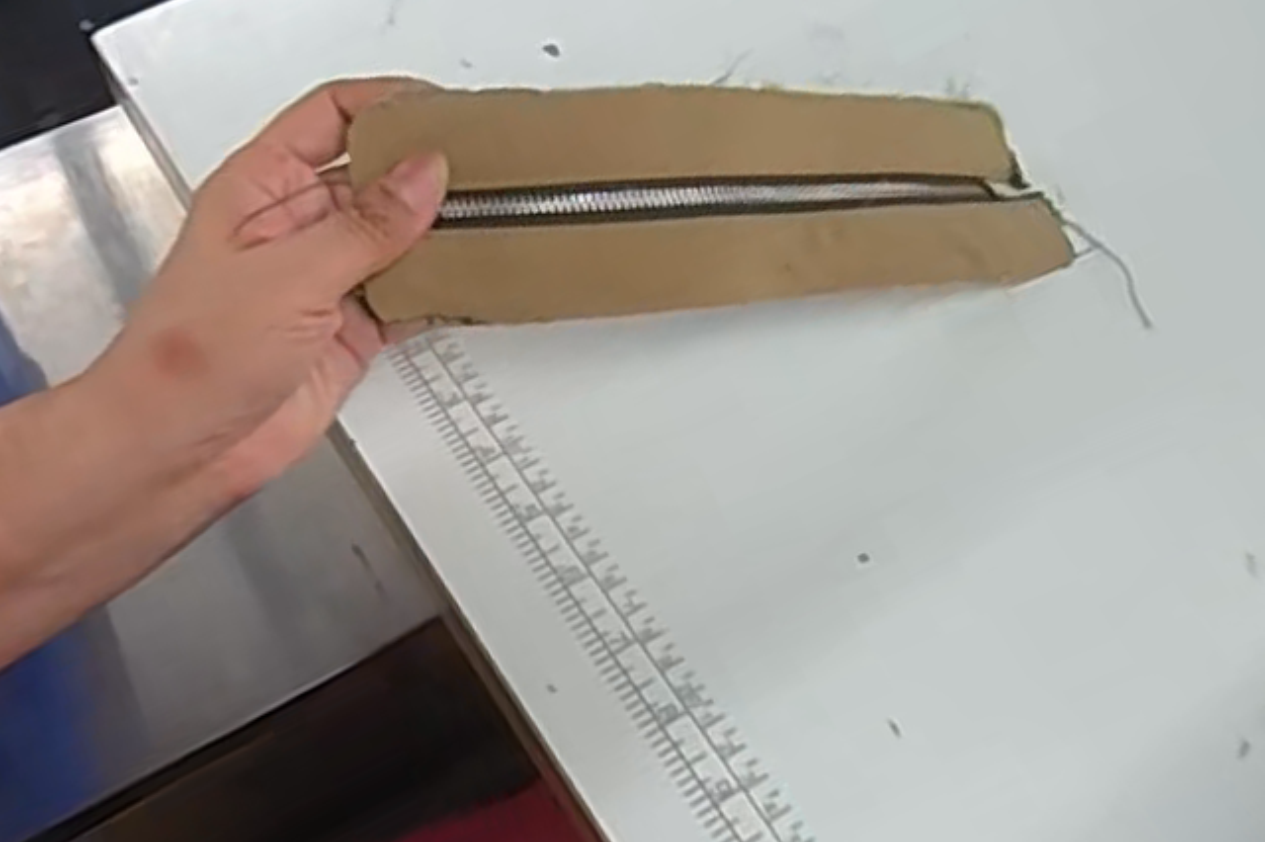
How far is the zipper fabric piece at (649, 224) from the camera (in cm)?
39.4
